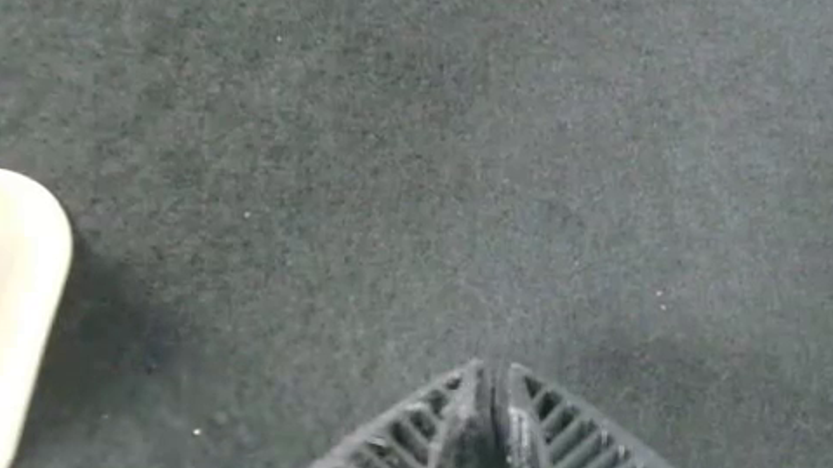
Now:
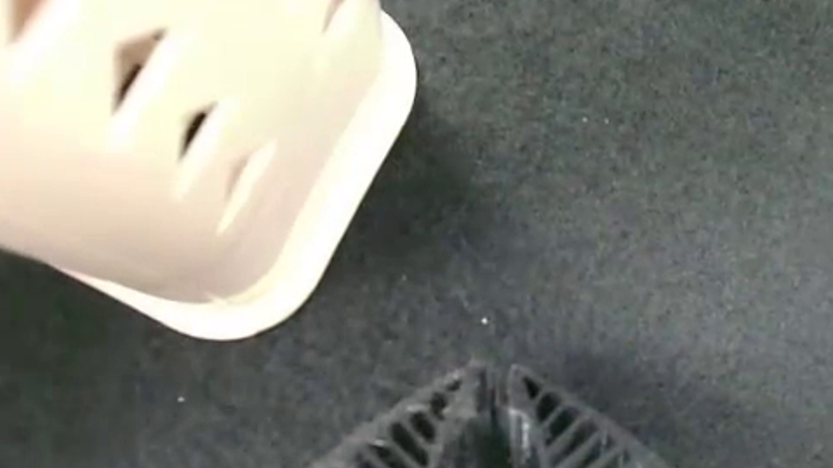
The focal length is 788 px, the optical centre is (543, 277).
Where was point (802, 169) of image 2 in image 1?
[465, 195]
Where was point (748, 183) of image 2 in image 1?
[418, 223]
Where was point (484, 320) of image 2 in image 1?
[194, 433]
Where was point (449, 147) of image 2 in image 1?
[120, 279]
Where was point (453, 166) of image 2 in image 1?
[127, 296]
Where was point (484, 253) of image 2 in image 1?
[179, 368]
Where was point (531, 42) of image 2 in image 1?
[177, 159]
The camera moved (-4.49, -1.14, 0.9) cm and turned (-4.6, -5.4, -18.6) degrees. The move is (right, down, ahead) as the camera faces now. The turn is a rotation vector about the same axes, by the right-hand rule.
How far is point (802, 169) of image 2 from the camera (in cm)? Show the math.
Same point in image 1: (465, 195)
Lens distortion: small
With the camera's turn undone = (465, 195) rotated by (4.6, 5.4, 18.6) degrees = (578, 123)
Disparity in x = 578 - 802 = -224 px
Pixels from centre = 578 - 543 = 35 px
Depth = (focal length * move right - pixels from centre * move ahead) / disparity = (788 * (-4.49) - 35 * 0.9) / (-224) = (-3538.12 - 31.5) / (-224) = -3569.62 / (-224) = 15.9 cm
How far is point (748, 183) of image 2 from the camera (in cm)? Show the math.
Same point in image 1: (418, 223)
Lens distortion: small
With the camera's turn undone = (418, 223) rotated by (4.6, 5.4, 18.6) degrees = (525, 135)
Disparity in x = 525 - 748 = -223 px
Pixels from centre = 525 - 543 = -18 px
Depth = (focal length * move right - pixels from centre * move ahead) / disparity = (788 * (-4.49) - (-18) * 0.9) / (-223) = (-3538.12 - (-16.2)) / (-223) = -3521.92 / (-223) = 15.8 cm
